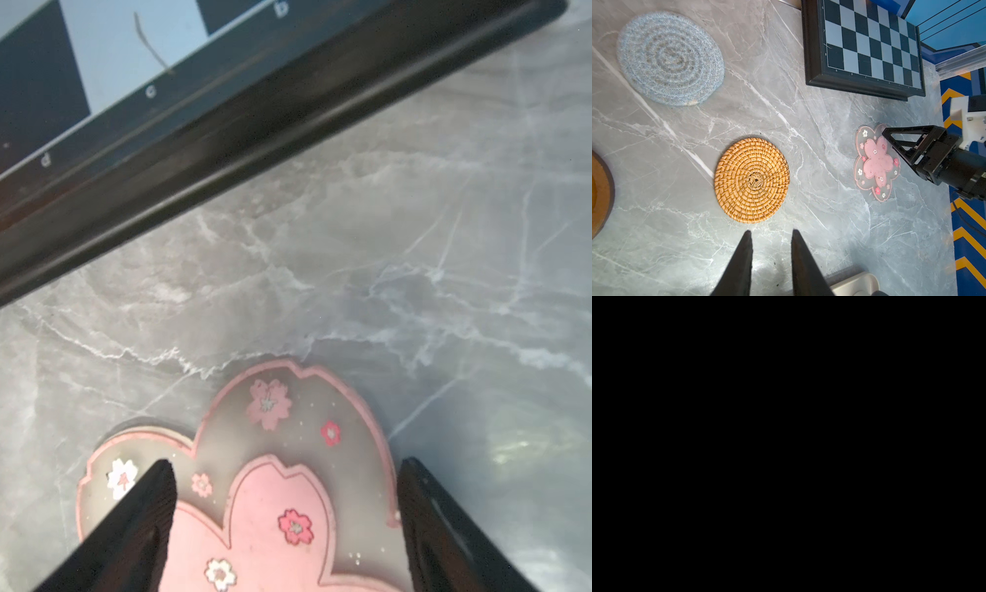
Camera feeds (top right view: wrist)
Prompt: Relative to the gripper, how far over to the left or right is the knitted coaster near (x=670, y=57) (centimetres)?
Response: 11.4 cm left

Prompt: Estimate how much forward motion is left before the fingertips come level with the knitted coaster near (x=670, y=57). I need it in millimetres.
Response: 155 mm

